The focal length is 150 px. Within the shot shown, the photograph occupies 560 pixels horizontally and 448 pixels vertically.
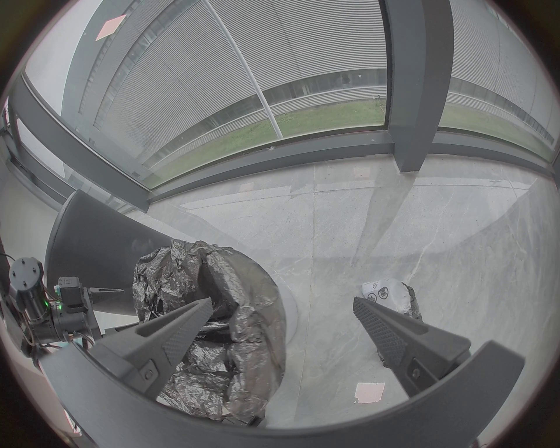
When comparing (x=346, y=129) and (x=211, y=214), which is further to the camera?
(x=211, y=214)

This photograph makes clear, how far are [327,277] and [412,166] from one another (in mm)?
375

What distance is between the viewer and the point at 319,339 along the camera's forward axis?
0.279 metres

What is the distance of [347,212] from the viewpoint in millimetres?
369

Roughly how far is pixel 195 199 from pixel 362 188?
67.5 cm

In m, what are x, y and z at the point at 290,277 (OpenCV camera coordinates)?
(0.027, 0.132, 0.359)

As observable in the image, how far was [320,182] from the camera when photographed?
17.07 inches

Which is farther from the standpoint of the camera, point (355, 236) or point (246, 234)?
point (246, 234)

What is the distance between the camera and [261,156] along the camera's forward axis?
0.514 meters

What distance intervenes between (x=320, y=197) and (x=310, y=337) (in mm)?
355

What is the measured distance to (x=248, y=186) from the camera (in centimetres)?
54.0

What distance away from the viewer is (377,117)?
0.354 metres

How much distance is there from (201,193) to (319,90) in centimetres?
61.6

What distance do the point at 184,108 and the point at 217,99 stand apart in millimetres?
134

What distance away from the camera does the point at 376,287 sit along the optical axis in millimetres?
249

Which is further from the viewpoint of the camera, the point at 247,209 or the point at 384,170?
the point at 247,209

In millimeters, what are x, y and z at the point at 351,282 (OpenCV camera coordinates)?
(161, 129, 304)

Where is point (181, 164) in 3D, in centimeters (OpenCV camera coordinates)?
(-48.9, -29.9, 64.4)

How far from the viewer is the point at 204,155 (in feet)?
1.940

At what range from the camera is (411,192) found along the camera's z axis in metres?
0.316

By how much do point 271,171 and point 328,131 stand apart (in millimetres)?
239
